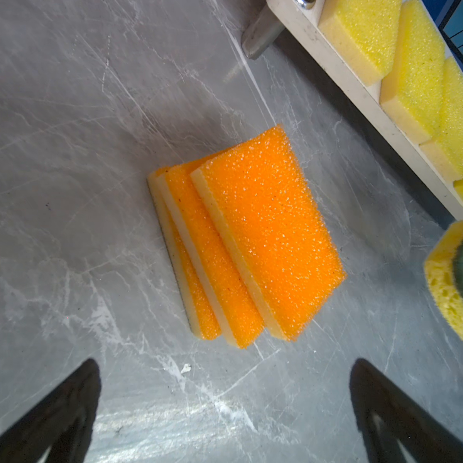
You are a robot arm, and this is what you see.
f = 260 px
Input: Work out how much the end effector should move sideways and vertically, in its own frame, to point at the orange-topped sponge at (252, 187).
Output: Right: 18 mm, then up: 38 mm.
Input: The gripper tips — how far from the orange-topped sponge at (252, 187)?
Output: 98 mm.
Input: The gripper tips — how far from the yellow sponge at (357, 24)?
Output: 244 mm.
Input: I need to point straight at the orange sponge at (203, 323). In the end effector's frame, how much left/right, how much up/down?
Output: Left: 14 mm, then down: 48 mm.
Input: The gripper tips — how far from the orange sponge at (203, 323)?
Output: 87 mm.
